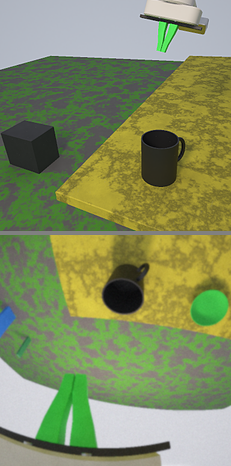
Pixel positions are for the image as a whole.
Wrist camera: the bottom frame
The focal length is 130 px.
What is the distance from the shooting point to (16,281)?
3.316ft

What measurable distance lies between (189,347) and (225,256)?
1398mm

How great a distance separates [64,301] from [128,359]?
45.95 inches

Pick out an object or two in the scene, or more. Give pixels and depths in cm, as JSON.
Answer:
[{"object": "bowl", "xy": [209, 308], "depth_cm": 32.0}, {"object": "mug", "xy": [125, 290], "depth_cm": 34.5}]

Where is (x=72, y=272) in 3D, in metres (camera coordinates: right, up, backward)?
(-0.127, 0.229, -0.322)

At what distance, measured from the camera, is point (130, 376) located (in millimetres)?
2292

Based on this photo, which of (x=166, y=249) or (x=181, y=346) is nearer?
(x=166, y=249)

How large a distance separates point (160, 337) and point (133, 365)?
2.377 ft

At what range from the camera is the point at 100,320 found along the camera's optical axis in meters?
1.350

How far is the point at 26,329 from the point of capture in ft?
5.662

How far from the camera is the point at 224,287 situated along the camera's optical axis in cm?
25.1

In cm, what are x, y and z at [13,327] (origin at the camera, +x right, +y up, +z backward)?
(-178.0, 38.9, -174.5)

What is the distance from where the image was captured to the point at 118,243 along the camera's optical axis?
23.9 cm

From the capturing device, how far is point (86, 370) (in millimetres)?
2439

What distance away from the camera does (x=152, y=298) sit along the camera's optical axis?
35.4 cm

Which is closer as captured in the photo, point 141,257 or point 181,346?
point 141,257

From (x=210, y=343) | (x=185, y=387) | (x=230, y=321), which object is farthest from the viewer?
(x=185, y=387)

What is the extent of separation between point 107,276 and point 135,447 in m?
0.372
